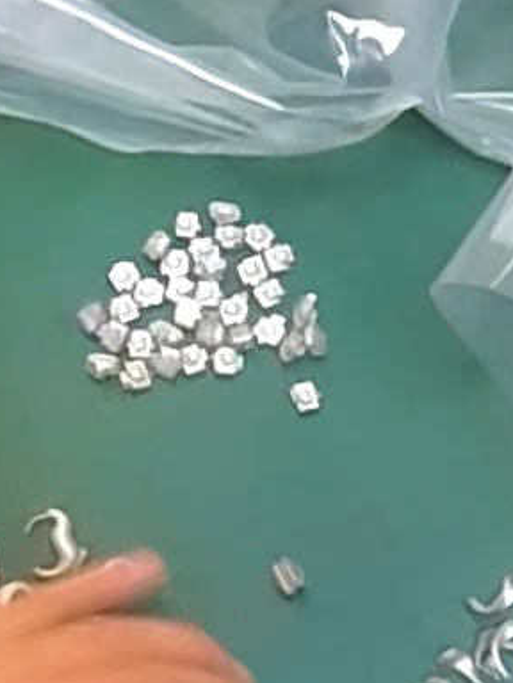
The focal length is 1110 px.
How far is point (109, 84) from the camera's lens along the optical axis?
11.98 inches

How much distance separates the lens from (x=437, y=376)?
0.350 metres

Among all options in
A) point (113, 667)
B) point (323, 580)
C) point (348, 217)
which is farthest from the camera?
point (348, 217)

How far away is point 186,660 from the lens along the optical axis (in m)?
0.277

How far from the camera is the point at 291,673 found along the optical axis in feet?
1.044

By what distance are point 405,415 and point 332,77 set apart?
0.369ft

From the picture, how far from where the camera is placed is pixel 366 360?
0.354 meters

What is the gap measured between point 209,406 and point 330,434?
0.126 feet

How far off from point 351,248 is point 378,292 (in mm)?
18

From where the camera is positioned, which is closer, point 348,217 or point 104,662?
point 104,662

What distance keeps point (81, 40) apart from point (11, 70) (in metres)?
0.020

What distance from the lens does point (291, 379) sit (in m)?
0.351

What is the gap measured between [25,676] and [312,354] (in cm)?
13.8

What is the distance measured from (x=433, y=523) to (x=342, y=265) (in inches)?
3.48

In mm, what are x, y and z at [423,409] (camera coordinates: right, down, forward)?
(52, 21, 346)

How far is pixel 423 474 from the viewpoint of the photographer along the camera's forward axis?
1.114ft

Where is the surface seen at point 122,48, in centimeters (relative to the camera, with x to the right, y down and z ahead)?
(-3.7, -8.0, 30.0)

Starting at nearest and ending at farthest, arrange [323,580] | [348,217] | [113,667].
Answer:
[113,667], [323,580], [348,217]

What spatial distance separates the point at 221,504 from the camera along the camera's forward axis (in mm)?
338

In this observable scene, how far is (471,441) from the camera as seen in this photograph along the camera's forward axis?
0.341 metres

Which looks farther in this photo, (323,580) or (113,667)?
(323,580)

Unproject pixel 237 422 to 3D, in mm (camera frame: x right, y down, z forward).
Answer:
(-6, 25, 347)
